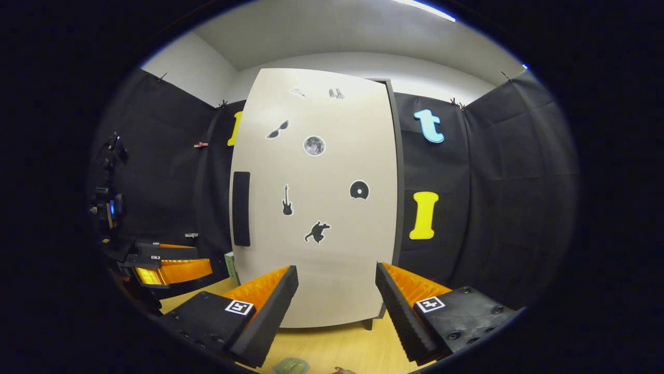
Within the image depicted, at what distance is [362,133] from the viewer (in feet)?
0.924

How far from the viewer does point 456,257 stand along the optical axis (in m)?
0.645

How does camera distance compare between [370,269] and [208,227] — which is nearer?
[370,269]

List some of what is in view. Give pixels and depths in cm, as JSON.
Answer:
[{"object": "door", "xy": [332, 207], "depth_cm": 27.2}]

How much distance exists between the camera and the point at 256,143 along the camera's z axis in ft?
0.808

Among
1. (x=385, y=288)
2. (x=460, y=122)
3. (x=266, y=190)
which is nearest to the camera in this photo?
(x=385, y=288)

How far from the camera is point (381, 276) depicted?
11.6 centimetres

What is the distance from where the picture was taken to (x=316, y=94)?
26.4cm

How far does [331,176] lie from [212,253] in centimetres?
100.4

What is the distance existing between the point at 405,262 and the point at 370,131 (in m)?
0.701

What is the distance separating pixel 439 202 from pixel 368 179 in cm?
59.5

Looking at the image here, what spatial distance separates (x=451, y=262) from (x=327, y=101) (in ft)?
3.207

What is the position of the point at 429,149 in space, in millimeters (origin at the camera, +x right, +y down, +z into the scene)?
(462, -229, 680)

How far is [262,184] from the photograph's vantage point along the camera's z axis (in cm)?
24.5

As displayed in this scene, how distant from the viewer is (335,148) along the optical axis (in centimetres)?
26.9

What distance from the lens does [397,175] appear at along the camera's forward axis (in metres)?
0.284

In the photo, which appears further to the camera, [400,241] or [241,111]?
[241,111]

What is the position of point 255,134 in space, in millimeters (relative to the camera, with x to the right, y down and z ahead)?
(-134, -110, 247)
